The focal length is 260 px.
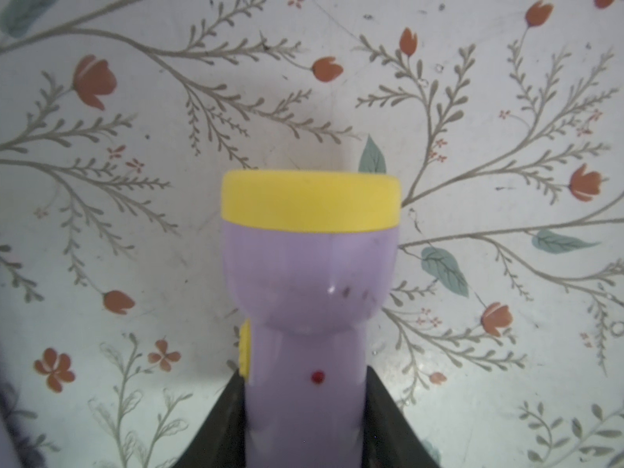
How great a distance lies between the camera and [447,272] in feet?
0.319

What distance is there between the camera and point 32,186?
93mm

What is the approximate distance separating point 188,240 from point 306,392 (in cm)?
6.3

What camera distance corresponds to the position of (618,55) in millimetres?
86

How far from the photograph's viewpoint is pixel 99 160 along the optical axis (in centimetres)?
9.2

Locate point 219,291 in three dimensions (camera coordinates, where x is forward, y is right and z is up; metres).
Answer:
(0.097, -0.034, -0.020)

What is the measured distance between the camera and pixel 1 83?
89 millimetres

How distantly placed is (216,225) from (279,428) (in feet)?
0.206

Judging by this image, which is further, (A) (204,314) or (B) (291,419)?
(A) (204,314)

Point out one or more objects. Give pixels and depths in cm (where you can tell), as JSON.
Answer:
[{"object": "flashlight", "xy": [307, 264]}, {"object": "flowered table", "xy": [519, 102], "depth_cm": 8.9}]

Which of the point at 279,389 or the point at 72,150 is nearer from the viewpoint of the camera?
the point at 279,389

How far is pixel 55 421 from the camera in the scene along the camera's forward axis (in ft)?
0.348

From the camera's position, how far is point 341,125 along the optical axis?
0.297 feet

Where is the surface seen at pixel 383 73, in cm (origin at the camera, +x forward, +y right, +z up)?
(8.8, 2.4, 5.1)

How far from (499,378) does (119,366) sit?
148 millimetres

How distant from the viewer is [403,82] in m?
0.088

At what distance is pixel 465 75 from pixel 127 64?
0.374 ft
